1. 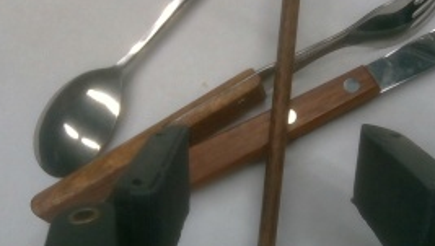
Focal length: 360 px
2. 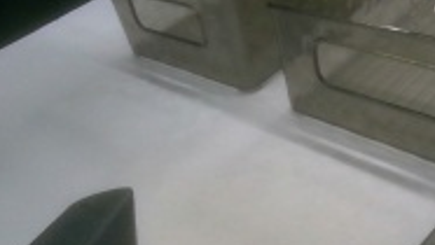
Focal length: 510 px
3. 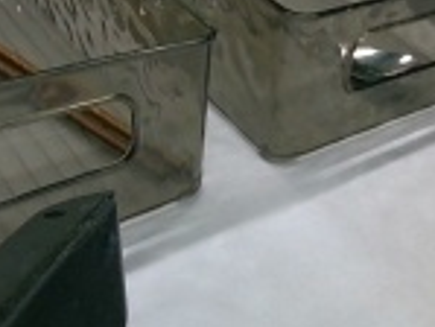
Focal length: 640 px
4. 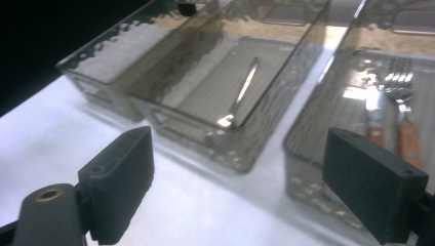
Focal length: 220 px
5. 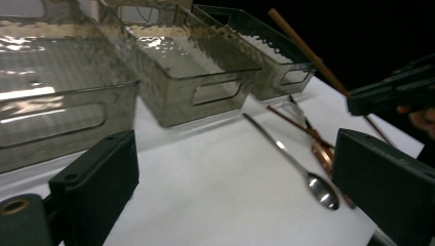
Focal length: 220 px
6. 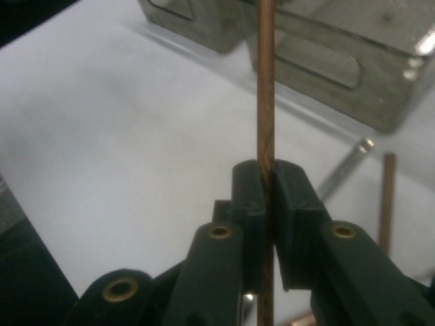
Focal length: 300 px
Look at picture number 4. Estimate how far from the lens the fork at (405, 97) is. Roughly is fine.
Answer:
~26 cm.
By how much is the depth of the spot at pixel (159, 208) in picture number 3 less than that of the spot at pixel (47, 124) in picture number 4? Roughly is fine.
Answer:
11 cm.
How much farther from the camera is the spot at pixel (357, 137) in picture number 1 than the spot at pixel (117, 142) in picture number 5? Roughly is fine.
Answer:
5 cm.
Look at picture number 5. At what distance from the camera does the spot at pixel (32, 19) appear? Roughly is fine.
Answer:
~34 cm.
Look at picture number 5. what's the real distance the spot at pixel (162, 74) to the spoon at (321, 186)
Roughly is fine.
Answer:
~24 cm.
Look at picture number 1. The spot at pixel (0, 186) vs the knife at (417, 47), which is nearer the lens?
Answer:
The knife at (417, 47).
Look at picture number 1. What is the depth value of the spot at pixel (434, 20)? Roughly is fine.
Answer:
~14 cm.
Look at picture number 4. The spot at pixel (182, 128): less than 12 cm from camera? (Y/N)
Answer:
N.
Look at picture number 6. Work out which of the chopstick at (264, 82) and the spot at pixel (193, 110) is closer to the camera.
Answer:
The chopstick at (264, 82).
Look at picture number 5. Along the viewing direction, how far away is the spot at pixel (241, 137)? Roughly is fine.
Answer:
~32 cm.
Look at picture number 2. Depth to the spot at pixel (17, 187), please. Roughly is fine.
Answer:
~35 cm.
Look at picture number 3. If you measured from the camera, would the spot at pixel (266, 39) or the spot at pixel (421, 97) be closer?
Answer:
The spot at pixel (266, 39).
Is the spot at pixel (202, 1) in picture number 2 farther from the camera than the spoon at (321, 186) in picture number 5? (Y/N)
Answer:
Y.
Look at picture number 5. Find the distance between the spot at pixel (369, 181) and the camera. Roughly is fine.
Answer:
~8 cm.
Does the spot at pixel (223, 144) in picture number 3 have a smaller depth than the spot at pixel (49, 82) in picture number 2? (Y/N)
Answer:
Y.
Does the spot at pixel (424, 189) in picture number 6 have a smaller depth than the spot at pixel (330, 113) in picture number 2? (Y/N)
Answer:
Y.
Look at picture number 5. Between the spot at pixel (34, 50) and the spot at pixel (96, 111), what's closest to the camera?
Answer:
The spot at pixel (96, 111).
